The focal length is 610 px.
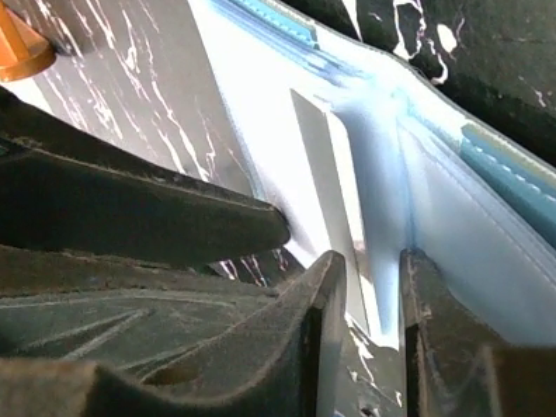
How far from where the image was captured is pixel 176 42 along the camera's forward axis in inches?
8.67

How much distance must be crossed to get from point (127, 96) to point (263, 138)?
0.185 meters

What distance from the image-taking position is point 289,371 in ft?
0.281

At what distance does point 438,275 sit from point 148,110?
217mm

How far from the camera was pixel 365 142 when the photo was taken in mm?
117

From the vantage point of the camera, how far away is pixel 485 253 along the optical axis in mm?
107

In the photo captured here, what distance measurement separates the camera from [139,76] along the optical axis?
287 millimetres

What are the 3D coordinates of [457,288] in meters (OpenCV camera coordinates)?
(0.038, 0.017, 0.124)

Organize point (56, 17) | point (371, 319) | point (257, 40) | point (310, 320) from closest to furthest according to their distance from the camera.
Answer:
point (310, 320)
point (257, 40)
point (371, 319)
point (56, 17)

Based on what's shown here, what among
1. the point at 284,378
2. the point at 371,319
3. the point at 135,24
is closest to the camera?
the point at 284,378

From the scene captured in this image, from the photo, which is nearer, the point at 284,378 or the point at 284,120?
the point at 284,378

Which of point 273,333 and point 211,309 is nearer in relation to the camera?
point 273,333

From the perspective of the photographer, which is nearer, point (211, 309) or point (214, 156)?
point (211, 309)

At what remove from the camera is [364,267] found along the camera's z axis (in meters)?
0.145

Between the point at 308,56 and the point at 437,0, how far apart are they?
0.033m

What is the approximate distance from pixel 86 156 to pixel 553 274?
128 millimetres

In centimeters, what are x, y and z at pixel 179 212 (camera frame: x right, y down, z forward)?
(-2.7, 0.1, 18.4)

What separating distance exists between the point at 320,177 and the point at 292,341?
57mm

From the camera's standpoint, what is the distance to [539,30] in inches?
3.20

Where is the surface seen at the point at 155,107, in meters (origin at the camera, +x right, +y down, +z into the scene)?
(-0.054, -0.046, 0.294)

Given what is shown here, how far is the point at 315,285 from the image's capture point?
119 mm

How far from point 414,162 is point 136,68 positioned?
0.644 feet

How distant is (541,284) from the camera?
9.6 centimetres
